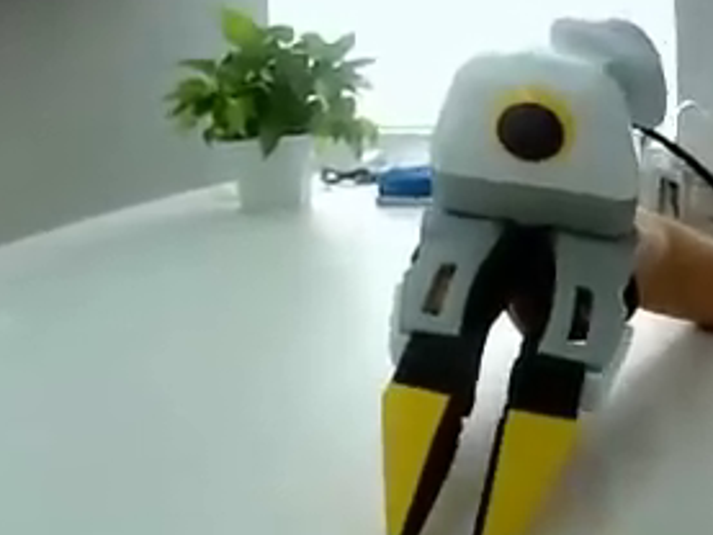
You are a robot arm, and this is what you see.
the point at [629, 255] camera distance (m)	0.19
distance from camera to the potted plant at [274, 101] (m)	0.91
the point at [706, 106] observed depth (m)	1.95
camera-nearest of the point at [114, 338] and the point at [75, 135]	point at [114, 338]
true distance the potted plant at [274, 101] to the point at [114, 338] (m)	0.63
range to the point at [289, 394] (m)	0.27
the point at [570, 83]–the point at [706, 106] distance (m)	2.37
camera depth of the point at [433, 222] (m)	0.22
